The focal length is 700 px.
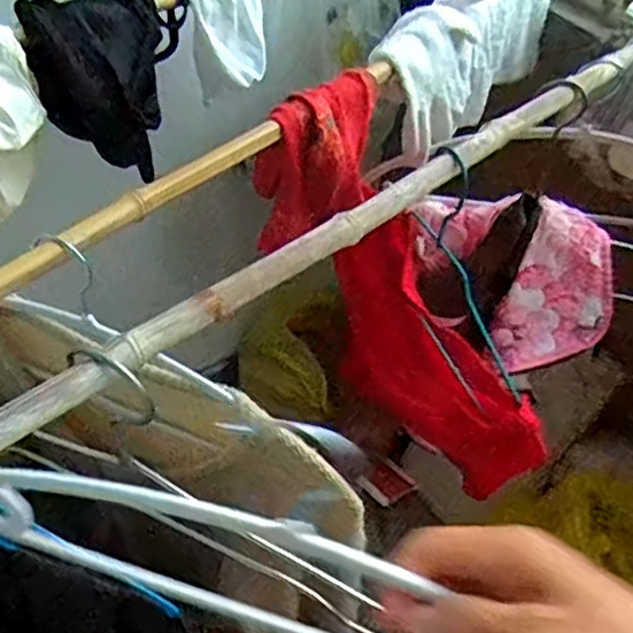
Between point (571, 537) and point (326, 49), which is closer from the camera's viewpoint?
point (326, 49)

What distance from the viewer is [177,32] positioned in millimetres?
791

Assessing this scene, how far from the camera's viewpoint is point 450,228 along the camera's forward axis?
2.581 ft

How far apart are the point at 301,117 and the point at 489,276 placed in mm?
305

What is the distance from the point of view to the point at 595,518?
1.059 metres

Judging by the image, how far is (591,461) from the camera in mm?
1089

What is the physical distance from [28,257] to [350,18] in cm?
69.5

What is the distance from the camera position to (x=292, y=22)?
0.873 m

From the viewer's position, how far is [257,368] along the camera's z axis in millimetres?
1342

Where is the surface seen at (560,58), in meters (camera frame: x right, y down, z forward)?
(0.293, -0.313, 0.889)

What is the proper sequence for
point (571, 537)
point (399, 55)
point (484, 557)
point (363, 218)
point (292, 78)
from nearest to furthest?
point (484, 557)
point (363, 218)
point (399, 55)
point (292, 78)
point (571, 537)

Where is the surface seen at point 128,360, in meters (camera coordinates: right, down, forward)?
(-0.103, 0.024, 0.375)

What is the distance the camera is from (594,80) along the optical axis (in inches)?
26.53

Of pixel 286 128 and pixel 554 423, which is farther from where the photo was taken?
pixel 554 423

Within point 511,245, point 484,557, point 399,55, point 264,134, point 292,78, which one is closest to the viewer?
point 484,557

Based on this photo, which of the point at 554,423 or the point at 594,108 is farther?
the point at 554,423

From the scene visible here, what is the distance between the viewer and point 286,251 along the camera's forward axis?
451 millimetres

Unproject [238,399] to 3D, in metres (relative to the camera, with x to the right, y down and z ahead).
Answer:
(-0.056, 0.059, 0.490)

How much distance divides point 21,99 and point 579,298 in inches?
23.64

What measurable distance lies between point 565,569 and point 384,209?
287 millimetres

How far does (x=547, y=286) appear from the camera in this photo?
773 millimetres

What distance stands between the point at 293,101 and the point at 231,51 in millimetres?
269

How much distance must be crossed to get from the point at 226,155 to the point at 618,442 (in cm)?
81.8
